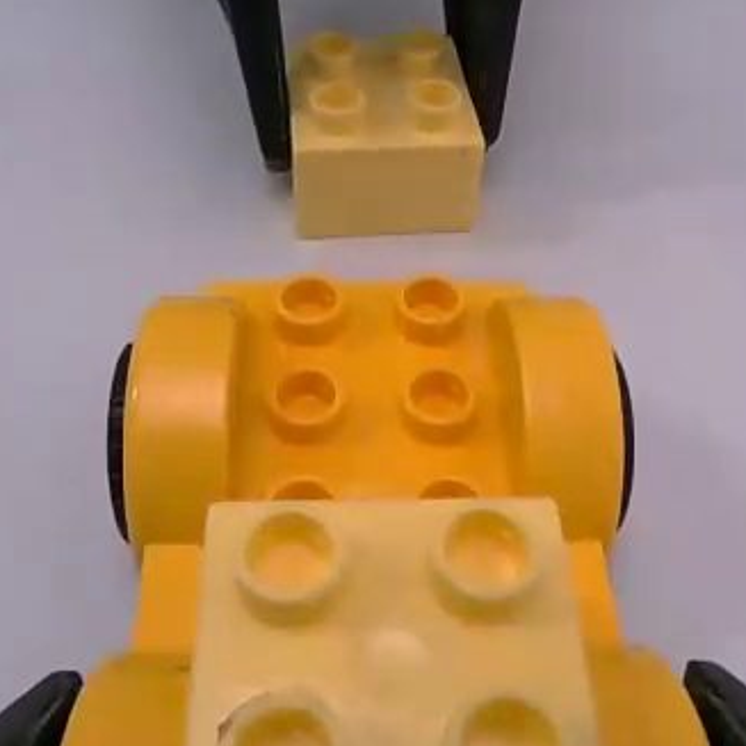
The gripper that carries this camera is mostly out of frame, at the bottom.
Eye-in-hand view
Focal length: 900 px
Find the gripper-frame vertical offset from the pointing axis to the yellow lego block at pixel <386, 128>. Use cm. Number only. Positive means down. Answer: -4.7
What's the approach distance from the fingertips to the yellow lego block at pixel <386, 128>? Use cm. Number only. Answer: 8.5
